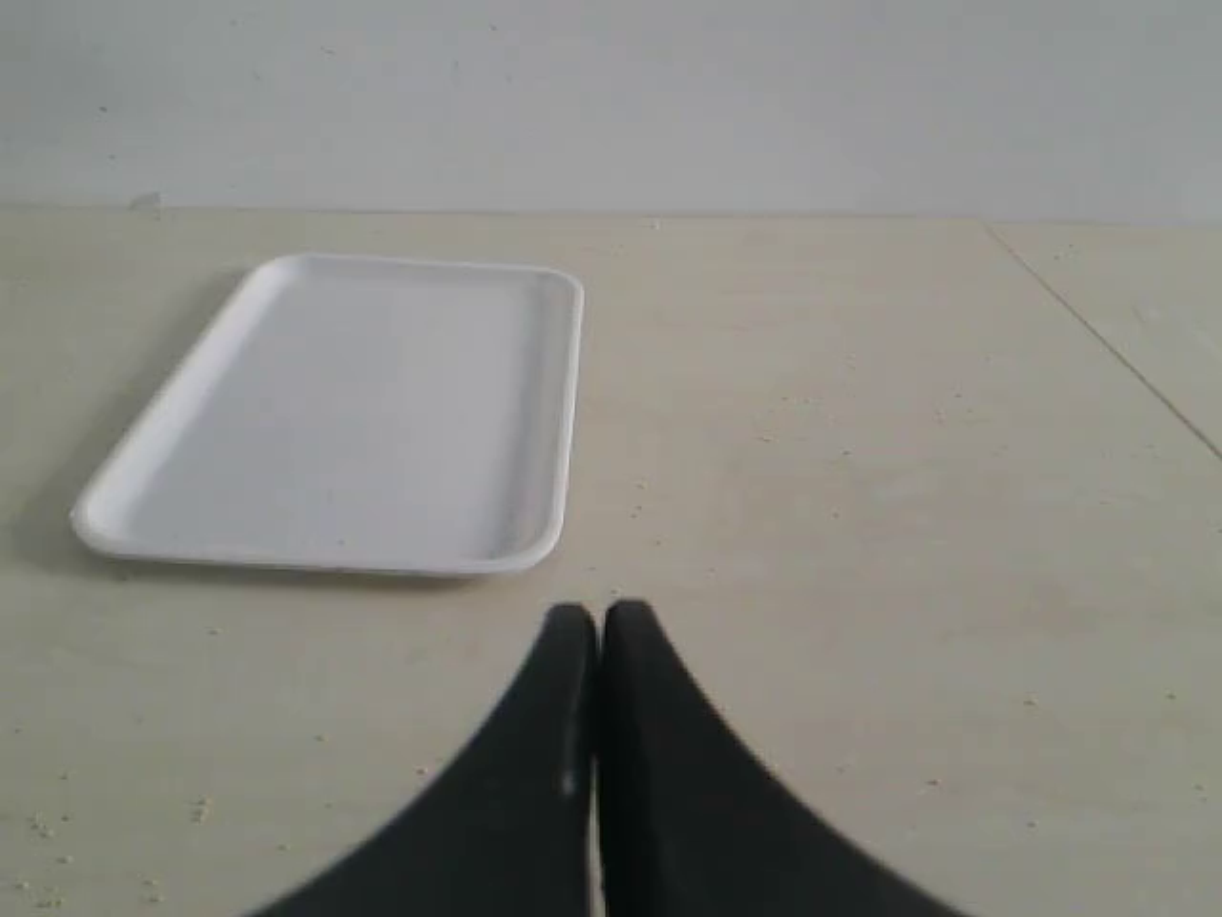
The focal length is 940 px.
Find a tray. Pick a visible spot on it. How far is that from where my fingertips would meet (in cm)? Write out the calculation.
Where the fingertips would meet: pixel (601, 667), depth: about 12.0 cm
Tray: pixel (367, 415), depth: about 45.9 cm
Forward = object depth - fingertip depth = 45.9 - 12.0 = 33.9 cm
Right of the fingertips: about -11.5 cm
Down from the fingertips: about -3.3 cm
Distance = sqrt(forward^2 + right^2 + down^2) = sqrt(33.9^2 + (-11.5)^2 + (-3.3)^2) = 35.9 cm
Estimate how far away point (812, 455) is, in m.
0.450
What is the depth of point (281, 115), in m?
0.610
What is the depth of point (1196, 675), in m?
0.347
